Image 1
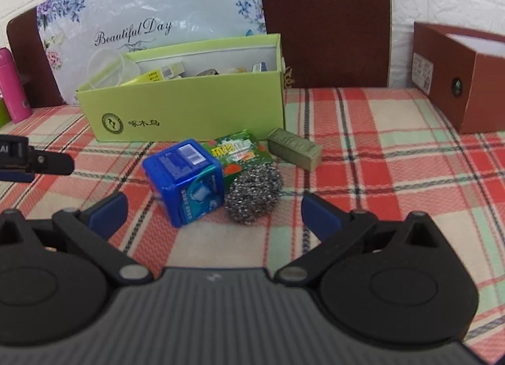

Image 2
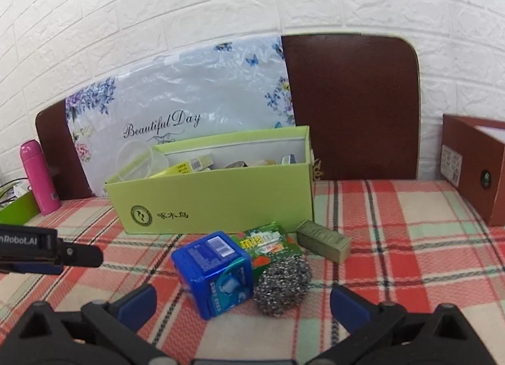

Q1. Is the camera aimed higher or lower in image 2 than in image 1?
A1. Higher.

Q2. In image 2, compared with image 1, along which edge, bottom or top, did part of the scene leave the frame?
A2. Bottom.

